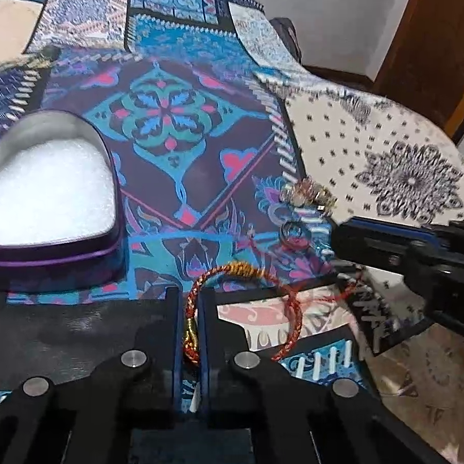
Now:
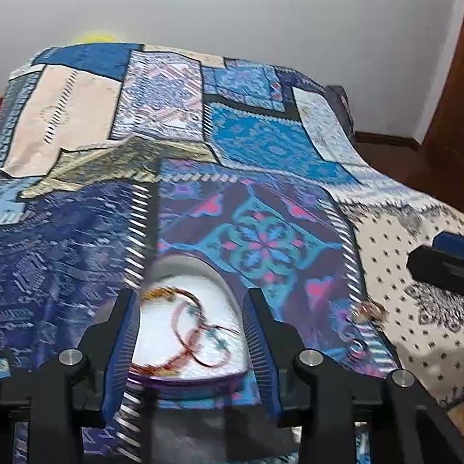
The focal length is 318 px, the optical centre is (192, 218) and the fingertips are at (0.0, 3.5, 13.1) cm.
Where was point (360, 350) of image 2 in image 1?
[300, 236]
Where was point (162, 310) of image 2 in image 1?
[21, 177]
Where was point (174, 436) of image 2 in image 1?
[24, 344]
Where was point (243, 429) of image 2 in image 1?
[123, 335]
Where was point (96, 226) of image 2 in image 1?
out of view
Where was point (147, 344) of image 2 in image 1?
out of view
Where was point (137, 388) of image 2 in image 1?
out of view
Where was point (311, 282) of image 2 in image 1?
[227, 152]
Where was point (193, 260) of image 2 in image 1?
[65, 117]
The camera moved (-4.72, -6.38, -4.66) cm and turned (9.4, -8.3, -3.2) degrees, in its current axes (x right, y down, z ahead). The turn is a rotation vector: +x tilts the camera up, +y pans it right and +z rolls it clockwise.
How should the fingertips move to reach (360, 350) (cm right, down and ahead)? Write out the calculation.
In image 1: (300, 236)
Lens distortion: too large to triangulate
Depth: about 22.0 cm
Right of the camera: about 13.9 cm
Down from the camera: about 11.0 cm
Offset = (right, down, depth) - fingertips = (13.9, 11.0, 22.0) - (0.0, 3.5, 13.1) = (13.9, 7.5, 8.9) cm
Between the fingers? no
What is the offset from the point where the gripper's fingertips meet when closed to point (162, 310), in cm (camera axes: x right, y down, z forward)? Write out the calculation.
In image 1: (21, 177)
Lens distortion: too large to triangulate
Depth: about 20.5 cm
Right of the camera: about -2.0 cm
Down from the camera: about 6.1 cm
Offset = (right, down, depth) - fingertips = (-2.0, 6.1, 20.5) - (0.0, 3.5, 13.1) = (-2.0, 2.6, 7.4) cm
Between the fingers? no
